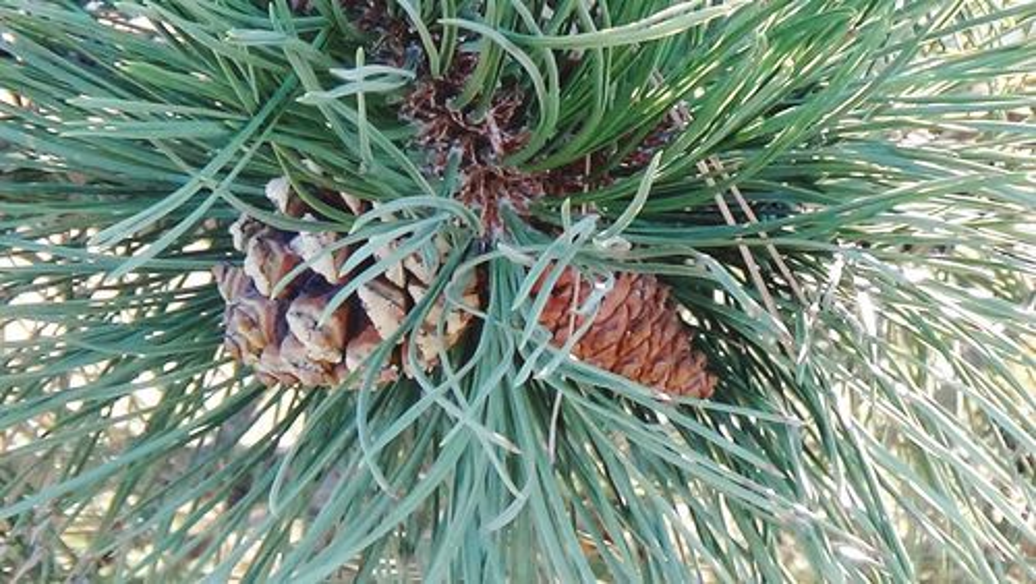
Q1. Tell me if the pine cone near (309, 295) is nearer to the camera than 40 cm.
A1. no

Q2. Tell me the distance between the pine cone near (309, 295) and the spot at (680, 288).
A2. Roughly 11.7 cm.

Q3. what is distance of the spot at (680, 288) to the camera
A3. Maybe 66.1 cm.

